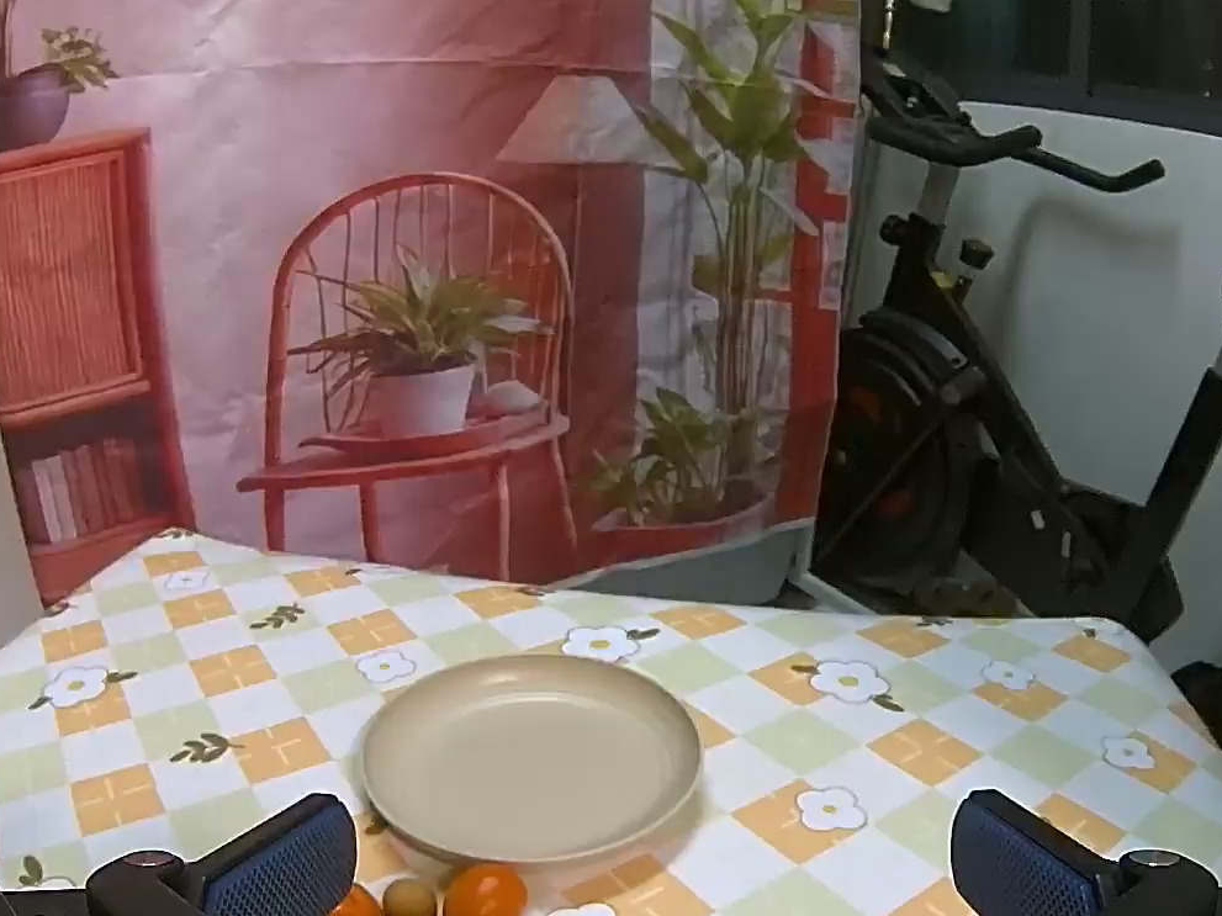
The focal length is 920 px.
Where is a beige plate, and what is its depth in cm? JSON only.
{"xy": [541, 755], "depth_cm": 54.1}
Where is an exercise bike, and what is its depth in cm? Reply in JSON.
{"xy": [939, 465], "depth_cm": 148.0}
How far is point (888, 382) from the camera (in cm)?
150.0
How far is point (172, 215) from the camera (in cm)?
84.7
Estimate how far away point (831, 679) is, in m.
0.63
